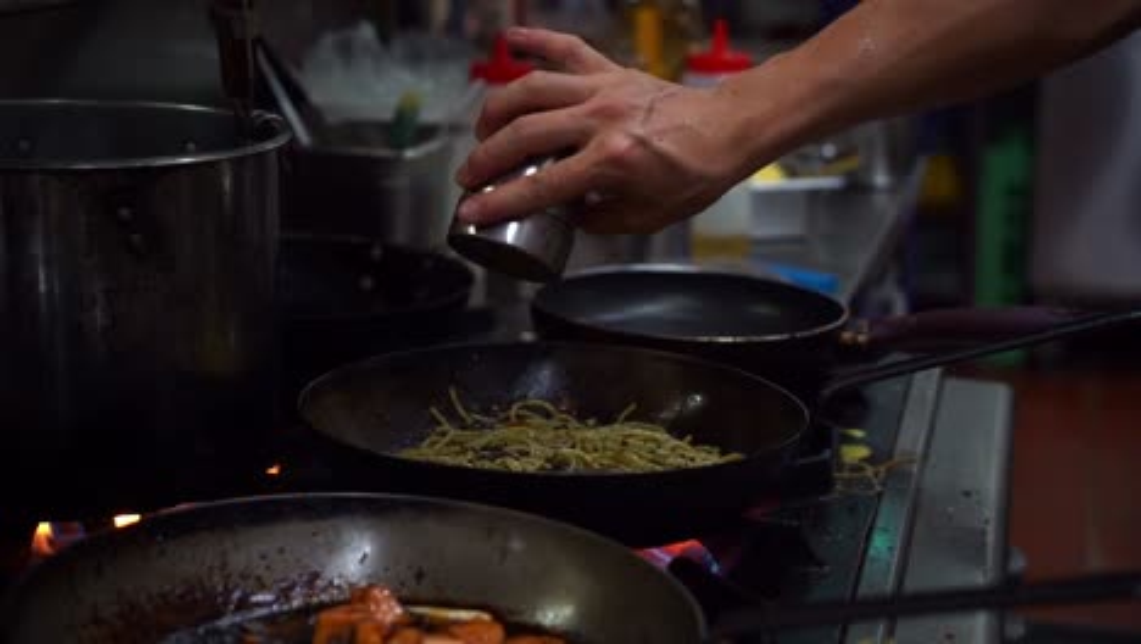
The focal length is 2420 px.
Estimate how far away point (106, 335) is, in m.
1.277
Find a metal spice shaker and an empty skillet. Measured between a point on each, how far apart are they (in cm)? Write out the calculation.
Metal spice shaker: at (518, 237), depth: about 138.6 cm
Empty skillet: at (761, 323), depth: about 174.3 cm
Offset across the image: about 17.5 cm
Depth offset = 174.3 - 138.6 = 35.7 cm
Distance = sqrt(offset across the image^2 + depth offset^2) = sqrt(17.5^2 + 35.7^2) = 39.8 cm
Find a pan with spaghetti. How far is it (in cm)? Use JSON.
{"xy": [564, 435], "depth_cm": 147.9}
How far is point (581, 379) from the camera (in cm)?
155.8
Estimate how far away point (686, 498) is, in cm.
130.6
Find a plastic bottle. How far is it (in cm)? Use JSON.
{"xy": [735, 203], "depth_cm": 223.6}
